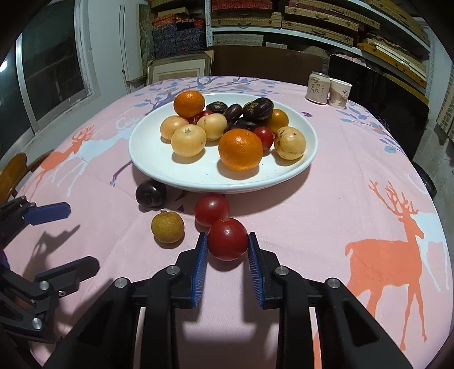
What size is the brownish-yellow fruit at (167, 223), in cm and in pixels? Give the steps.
Real size ≈ 2.6 cm
Edges: (167, 211), (167, 243)
Size in the image = 243 − 211 = 32 px
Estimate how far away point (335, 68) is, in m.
0.773
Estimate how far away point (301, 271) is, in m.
0.124
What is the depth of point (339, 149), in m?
0.241
